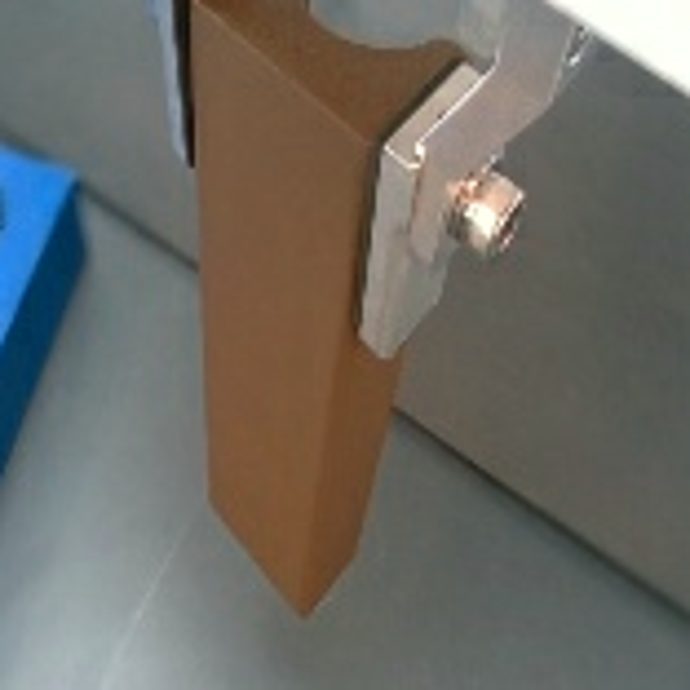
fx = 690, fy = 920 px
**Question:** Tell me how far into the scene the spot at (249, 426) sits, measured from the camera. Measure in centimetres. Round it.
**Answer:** approx. 19 centimeters

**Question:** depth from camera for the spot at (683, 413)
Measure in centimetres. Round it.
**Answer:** approx. 35 centimeters

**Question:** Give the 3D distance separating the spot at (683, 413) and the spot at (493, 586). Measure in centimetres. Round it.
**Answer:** approx. 11 centimeters

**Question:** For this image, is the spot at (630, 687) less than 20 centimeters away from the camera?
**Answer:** nope

